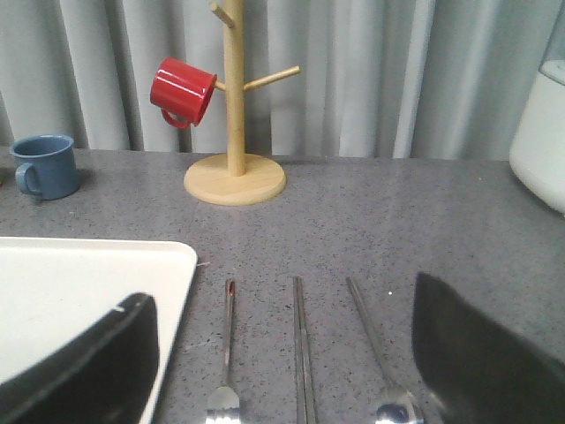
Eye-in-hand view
Q: Figure out whether the point at (147,98) or the point at (220,237) is nearer the camera.
A: point at (220,237)
Q: Figure out whether the point at (259,229) or the point at (108,266) is nearer the camera.
A: point at (108,266)
Q: Figure out whether the point at (363,45) or the point at (265,139) is nearer the camera.
A: point at (363,45)
